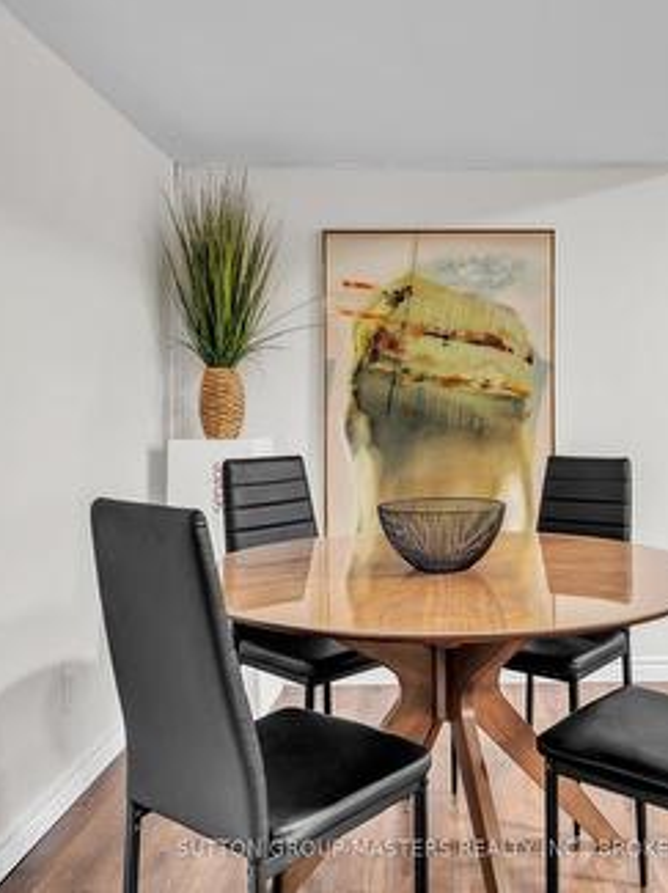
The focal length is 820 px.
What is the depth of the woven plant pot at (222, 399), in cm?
321.7
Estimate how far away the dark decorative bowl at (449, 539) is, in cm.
198.6
